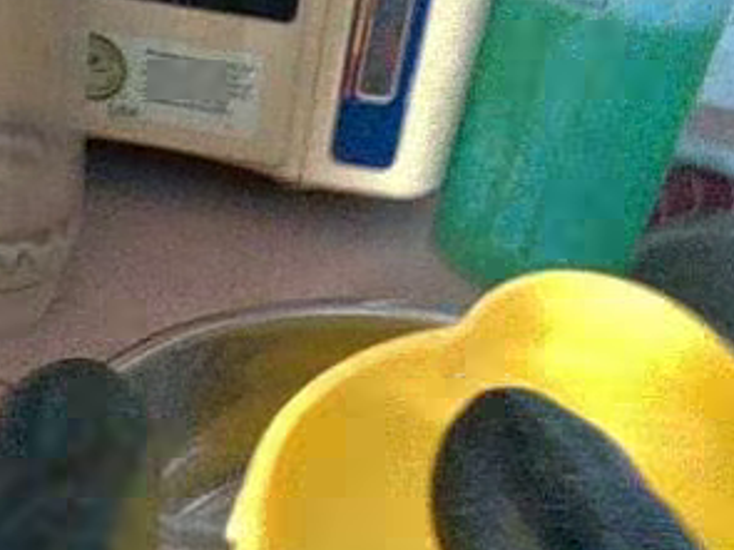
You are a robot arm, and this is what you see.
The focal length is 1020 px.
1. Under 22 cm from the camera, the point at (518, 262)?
nope
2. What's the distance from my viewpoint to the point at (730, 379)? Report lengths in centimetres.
17.9
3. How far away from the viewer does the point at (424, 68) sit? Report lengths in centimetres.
27.2
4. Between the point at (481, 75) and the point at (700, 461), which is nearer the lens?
point at (700, 461)
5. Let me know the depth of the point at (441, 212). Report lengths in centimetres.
30.8
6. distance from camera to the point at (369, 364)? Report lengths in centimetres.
16.0
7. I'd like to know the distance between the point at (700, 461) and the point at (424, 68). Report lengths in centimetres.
13.3
